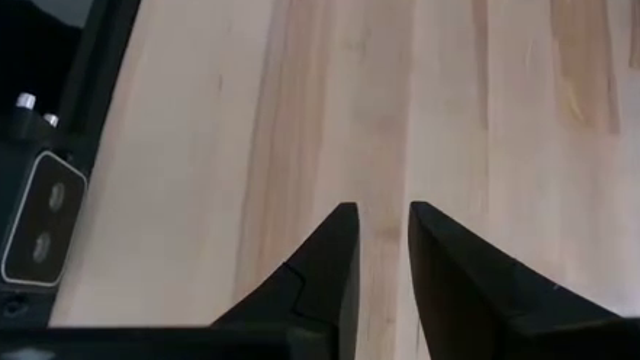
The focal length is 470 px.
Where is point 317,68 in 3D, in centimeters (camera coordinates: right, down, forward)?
(-0.1, -5.7, 23.7)

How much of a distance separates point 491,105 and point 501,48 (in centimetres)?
3.8

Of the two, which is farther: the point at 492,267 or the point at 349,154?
the point at 349,154

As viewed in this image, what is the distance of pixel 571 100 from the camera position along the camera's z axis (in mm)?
262

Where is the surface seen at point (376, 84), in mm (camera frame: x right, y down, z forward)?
(30, -50, 241)

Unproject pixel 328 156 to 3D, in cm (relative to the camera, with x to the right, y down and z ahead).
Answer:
(0.5, -1.2, 22.7)

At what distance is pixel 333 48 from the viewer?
24.2cm

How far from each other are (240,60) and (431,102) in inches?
3.97

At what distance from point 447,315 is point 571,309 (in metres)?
0.026

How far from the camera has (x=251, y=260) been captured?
210 mm

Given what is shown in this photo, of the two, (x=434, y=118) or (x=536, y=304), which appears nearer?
(x=536, y=304)

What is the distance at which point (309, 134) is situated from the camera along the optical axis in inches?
8.98

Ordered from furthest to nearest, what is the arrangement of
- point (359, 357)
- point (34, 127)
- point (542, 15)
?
point (542, 15) > point (359, 357) > point (34, 127)

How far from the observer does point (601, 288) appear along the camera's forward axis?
0.237 metres

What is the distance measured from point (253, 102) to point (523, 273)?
0.175 metres

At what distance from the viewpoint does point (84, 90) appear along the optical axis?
212 mm

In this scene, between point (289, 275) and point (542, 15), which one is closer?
point (289, 275)

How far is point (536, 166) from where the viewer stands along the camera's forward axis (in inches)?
9.73

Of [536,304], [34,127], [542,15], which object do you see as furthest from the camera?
[542,15]

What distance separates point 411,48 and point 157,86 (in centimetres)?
13.2

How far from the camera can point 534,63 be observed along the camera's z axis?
26.4 cm

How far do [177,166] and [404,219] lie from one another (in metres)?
0.107

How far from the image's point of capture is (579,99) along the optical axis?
0.263m
